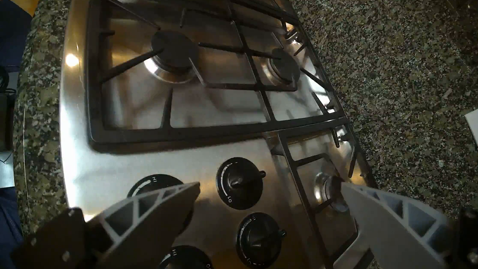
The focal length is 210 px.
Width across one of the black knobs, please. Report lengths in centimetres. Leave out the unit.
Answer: 6.5
